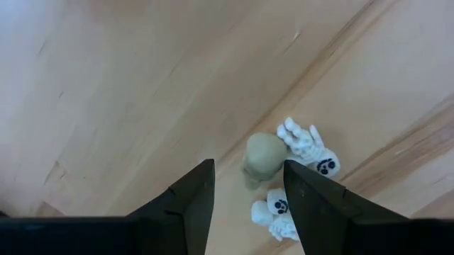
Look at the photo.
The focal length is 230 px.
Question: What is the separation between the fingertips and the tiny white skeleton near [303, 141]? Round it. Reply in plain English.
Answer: Distance from the claw tips to the tiny white skeleton near [303, 141] is estimated at 3 cm.

